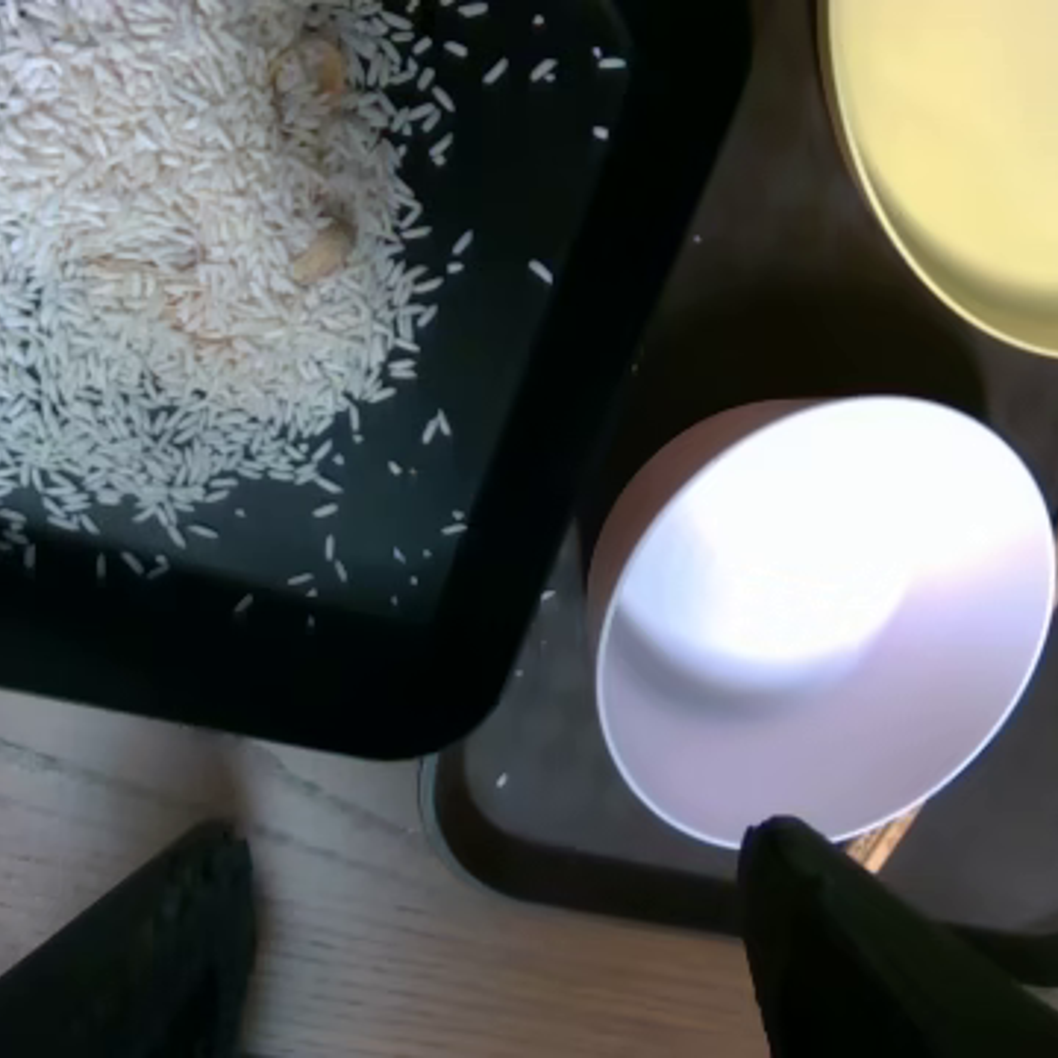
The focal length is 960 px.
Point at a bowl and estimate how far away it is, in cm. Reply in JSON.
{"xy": [824, 571], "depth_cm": 26.9}
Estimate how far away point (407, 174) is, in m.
0.215
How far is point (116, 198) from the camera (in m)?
0.195
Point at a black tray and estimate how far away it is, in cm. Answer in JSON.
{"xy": [348, 671], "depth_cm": 24.6}
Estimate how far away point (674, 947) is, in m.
0.320
